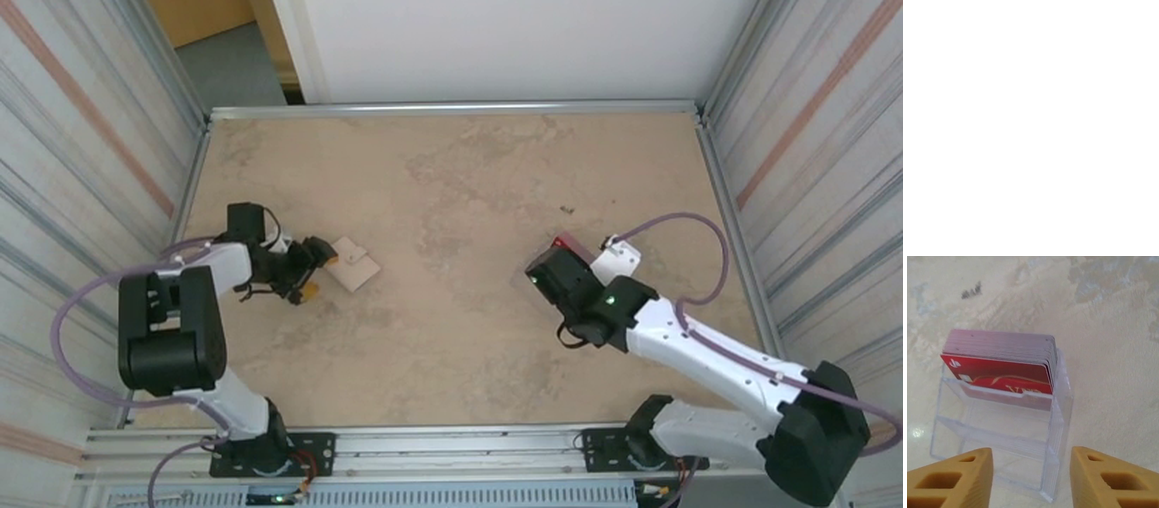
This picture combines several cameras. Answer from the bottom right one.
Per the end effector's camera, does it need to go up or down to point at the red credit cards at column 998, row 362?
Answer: up
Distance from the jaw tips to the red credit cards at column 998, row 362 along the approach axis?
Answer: ~7.5 centimeters
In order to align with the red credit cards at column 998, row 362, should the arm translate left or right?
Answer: left
